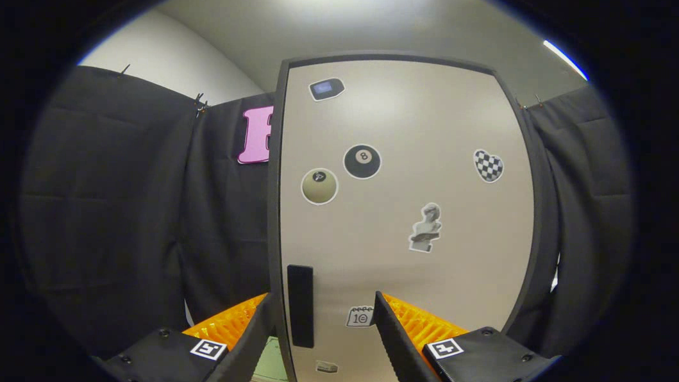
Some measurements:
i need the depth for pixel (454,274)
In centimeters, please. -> About 20.1 centimeters
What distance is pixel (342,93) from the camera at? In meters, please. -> About 0.247 meters
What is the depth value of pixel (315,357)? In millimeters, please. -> About 195 millimeters
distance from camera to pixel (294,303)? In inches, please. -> About 8.1 inches
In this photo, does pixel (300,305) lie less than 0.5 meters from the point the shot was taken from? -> Yep
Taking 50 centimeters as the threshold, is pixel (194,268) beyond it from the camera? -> Yep
